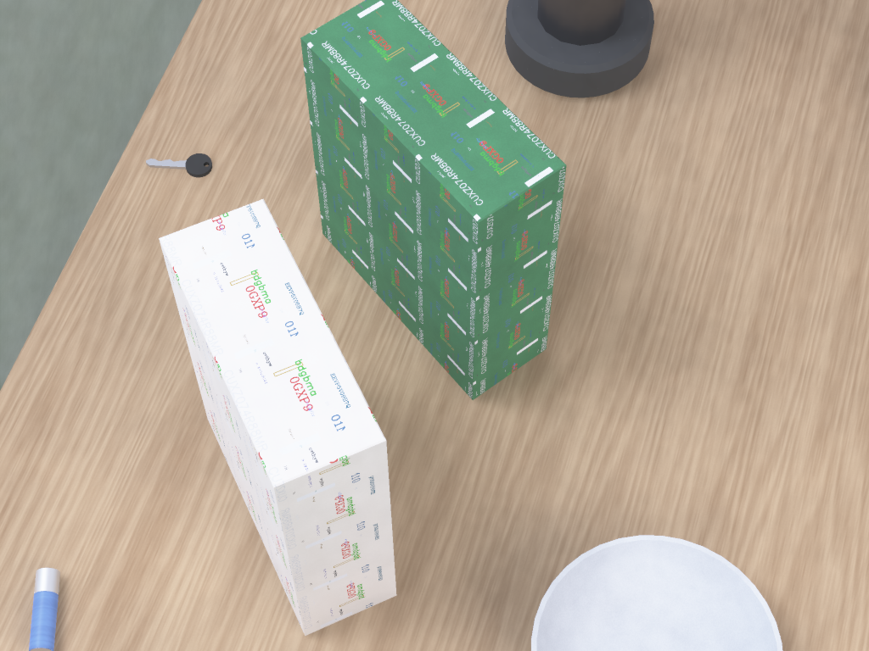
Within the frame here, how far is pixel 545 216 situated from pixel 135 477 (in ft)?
1.02

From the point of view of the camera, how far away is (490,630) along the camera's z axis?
96.1 cm

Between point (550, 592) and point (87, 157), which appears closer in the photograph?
point (550, 592)

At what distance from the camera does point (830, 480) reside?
1010mm

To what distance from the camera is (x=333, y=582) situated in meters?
0.91

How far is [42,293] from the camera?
1.79 metres

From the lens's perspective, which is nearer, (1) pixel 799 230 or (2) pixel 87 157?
(1) pixel 799 230

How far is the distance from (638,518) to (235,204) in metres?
0.35

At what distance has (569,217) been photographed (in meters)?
1.11

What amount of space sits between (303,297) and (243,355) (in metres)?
0.04

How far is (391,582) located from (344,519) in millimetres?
116

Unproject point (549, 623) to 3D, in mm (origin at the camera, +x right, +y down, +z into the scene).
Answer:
(66, 172, 934)

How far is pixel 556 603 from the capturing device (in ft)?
3.08

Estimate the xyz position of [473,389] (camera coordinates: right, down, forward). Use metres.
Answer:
(0.024, 0.041, 1.026)

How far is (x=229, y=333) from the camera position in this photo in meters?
0.82

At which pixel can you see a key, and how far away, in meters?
(189, 164), 1.132 meters

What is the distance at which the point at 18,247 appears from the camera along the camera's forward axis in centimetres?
169.7

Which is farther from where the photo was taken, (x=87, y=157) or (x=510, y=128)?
(x=87, y=157)
